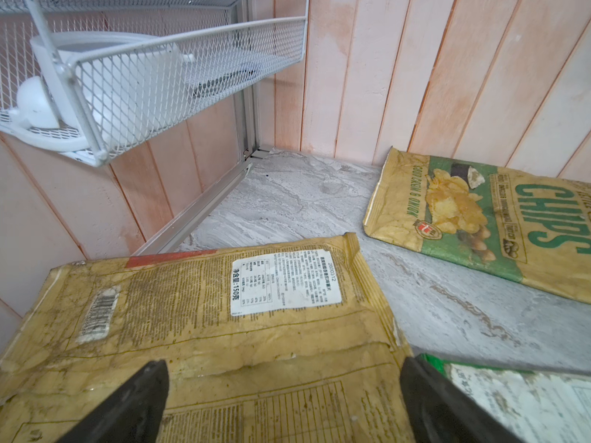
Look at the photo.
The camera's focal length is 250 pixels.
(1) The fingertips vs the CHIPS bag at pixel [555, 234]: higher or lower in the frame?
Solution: Lower.
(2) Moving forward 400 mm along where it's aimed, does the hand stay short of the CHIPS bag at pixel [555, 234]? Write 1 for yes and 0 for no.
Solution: 0
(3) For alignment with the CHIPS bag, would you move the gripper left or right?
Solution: Right.
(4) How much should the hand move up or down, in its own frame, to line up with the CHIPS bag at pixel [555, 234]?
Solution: 38 mm down.
